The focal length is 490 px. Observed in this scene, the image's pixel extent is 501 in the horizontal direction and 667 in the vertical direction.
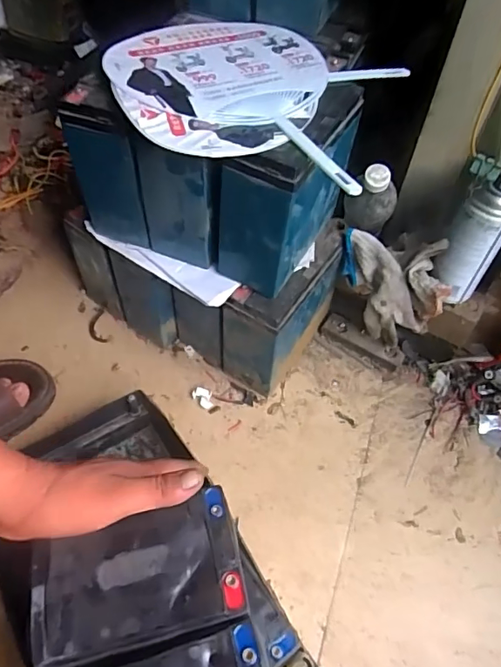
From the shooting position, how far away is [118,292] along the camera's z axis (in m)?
0.69

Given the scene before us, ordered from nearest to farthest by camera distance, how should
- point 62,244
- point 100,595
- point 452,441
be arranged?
1. point 100,595
2. point 452,441
3. point 62,244

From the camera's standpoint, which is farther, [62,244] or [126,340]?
[62,244]

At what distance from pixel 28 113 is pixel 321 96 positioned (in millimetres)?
763

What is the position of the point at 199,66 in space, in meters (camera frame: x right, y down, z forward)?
(-0.052, -0.273, 0.508)

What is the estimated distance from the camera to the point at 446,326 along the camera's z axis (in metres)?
0.65

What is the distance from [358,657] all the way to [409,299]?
40.9 cm

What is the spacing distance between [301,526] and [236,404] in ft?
0.59

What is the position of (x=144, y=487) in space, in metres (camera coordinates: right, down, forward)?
(-0.078, 0.112, 0.361)

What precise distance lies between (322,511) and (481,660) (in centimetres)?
21.6

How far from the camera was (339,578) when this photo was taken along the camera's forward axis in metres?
0.55

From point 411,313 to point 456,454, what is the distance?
0.20m

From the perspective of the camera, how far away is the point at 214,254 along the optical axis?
579 mm

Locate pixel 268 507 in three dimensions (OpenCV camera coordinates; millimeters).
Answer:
(22, 212, 598)

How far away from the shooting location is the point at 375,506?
601 millimetres

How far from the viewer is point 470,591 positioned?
0.54 meters

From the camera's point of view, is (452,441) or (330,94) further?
(452,441)

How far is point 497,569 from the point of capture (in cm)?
56.1

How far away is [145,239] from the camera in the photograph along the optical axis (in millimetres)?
584

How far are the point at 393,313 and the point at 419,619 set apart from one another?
0.35 m

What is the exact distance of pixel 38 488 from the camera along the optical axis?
1.120 feet

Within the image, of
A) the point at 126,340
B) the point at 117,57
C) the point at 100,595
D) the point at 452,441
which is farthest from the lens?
the point at 126,340

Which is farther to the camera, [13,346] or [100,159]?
[13,346]
